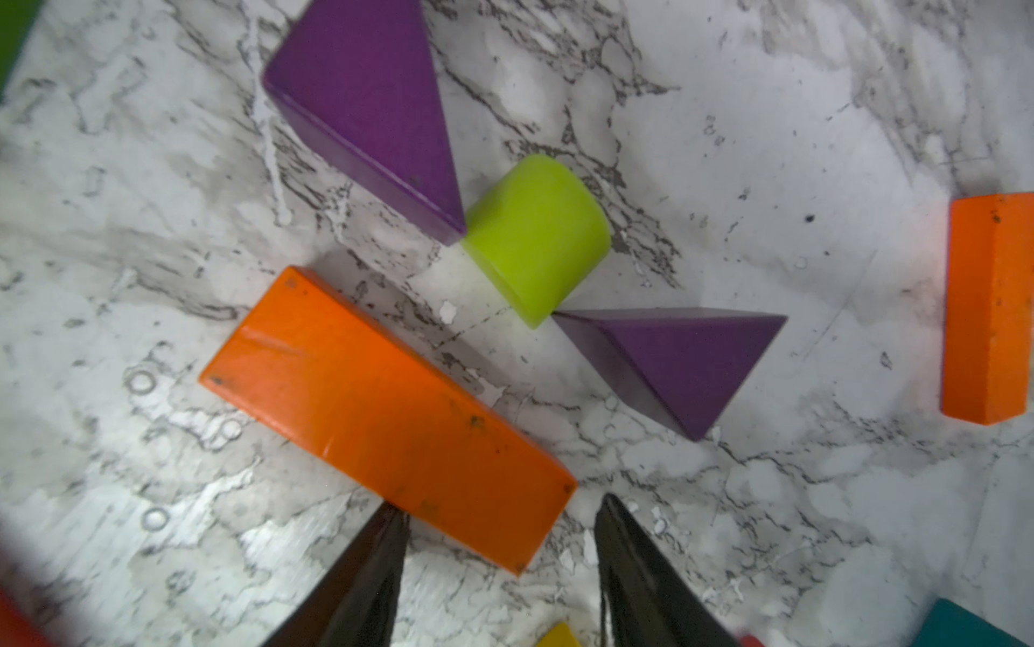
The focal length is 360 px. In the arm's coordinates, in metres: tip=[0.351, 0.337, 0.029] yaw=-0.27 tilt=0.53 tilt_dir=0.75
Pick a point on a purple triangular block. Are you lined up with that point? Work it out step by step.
Purple triangular block: pixel (350, 82)
Going straight down, the gripper lands at: (507, 522)
Offset right in the image ≈ -0.036 m
Offset up in the image ≈ 0.089 m
Image right, in the arm's axes = (cos(yaw), sin(yaw)) = (cos(-0.27), sin(-0.27)) = (0.964, -0.267)
Image up, in the arm's axes = (-sin(yaw), cos(yaw)) = (0.267, 0.964)
Move = offset right × image right + offset up × image up = -0.036 × (0.964, -0.267) + 0.089 × (0.267, 0.964) = (-0.011, 0.095) m
New position = tip + move = (0.351, 0.337) + (-0.011, 0.095) = (0.340, 0.432) m
Length of the move = √((-0.011)² + 0.095²) = 0.096 m
Lined up (within 0.02 m)? 0.096 ≥ 0.02, so no
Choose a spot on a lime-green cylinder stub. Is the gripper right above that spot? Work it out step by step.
Lime-green cylinder stub: pixel (536, 241)
Going straight down, the gripper lands at: (507, 522)
Offset right in the image ≈ 0.004 m
Offset up in the image ≈ 0.068 m
Image right, in the arm's axes = (cos(yaw), sin(yaw)) = (cos(-0.27), sin(-0.27)) = (0.964, -0.267)
Image up, in the arm's axes = (-sin(yaw), cos(yaw)) = (0.267, 0.964)
Move = offset right × image right + offset up × image up = 0.004 × (0.964, -0.267) + 0.068 × (0.267, 0.964) = (0.022, 0.064) m
New position = tip + move = (0.351, 0.337) + (0.022, 0.064) = (0.373, 0.401) m
Length of the move = √(0.022² + 0.064²) = 0.068 m
Lined up (within 0.02 m)? 0.068 ≥ 0.02, so no
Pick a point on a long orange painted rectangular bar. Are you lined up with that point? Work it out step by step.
Long orange painted rectangular bar: pixel (310, 365)
Going straight down, the gripper lands at: (507, 522)
Offset right in the image ≈ -0.046 m
Offset up in the image ≈ 0.041 m
Image right, in the arm's axes = (cos(yaw), sin(yaw)) = (cos(-0.27), sin(-0.27)) = (0.964, -0.267)
Image up, in the arm's axes = (-sin(yaw), cos(yaw)) = (0.267, 0.964)
Move = offset right × image right + offset up × image up = -0.046 × (0.964, -0.267) + 0.041 × (0.267, 0.964) = (-0.033, 0.052) m
New position = tip + move = (0.351, 0.337) + (-0.033, 0.052) = (0.318, 0.389) m
Length of the move = √((-0.033)² + 0.052²) = 0.062 m
Lined up (within 0.02 m)? 0.062 ≥ 0.02, so no
